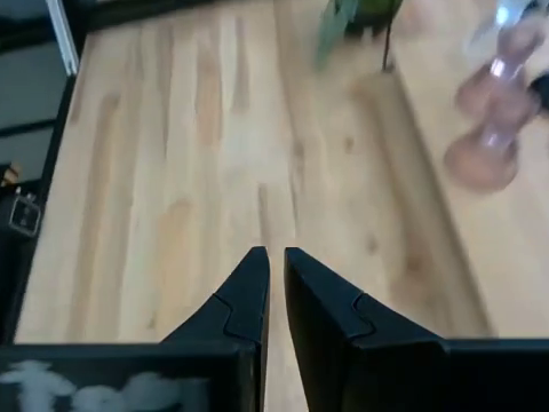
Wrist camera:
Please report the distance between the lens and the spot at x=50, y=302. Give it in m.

0.452 m

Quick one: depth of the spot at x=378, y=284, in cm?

41.1 cm

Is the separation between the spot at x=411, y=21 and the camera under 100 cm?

Yes

